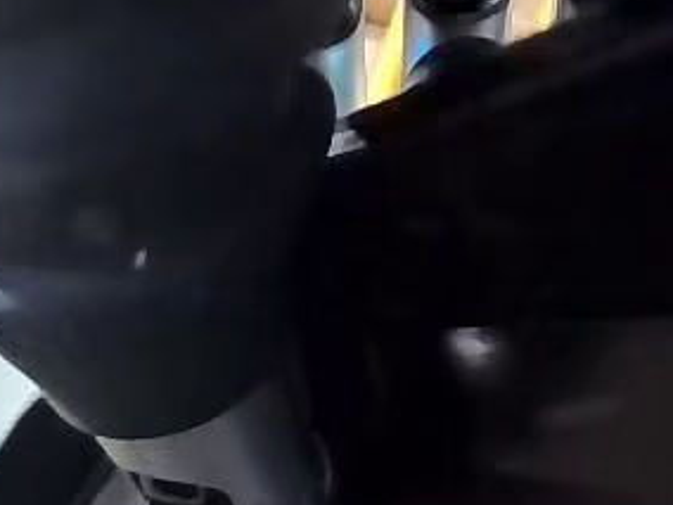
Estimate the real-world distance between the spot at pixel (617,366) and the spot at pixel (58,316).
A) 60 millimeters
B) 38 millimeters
A
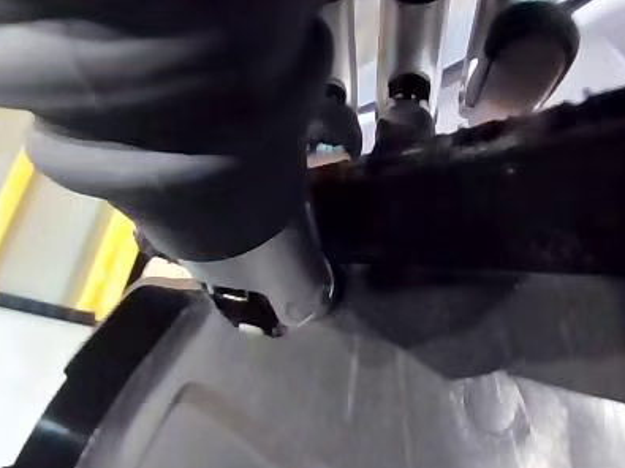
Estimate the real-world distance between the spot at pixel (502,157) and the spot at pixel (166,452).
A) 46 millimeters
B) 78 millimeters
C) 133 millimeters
C
